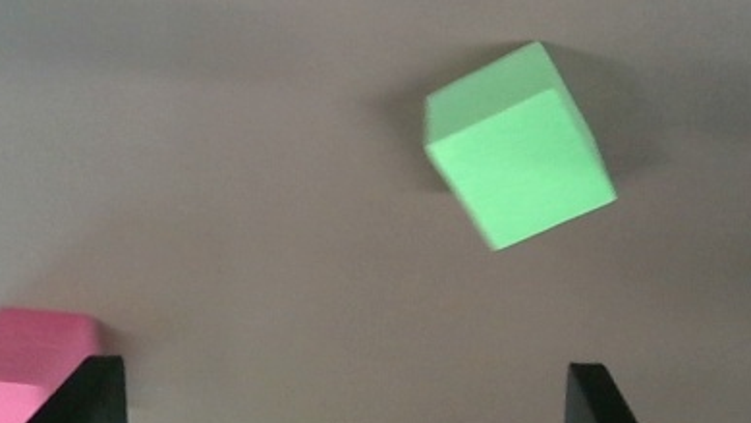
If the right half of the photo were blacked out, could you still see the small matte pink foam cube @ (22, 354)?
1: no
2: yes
2
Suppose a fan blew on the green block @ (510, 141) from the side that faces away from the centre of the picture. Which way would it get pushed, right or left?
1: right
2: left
2
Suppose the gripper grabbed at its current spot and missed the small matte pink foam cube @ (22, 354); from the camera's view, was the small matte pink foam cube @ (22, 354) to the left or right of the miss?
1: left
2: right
1
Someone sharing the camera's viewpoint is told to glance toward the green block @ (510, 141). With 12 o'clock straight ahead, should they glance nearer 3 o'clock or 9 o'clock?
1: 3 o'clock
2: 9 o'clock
1
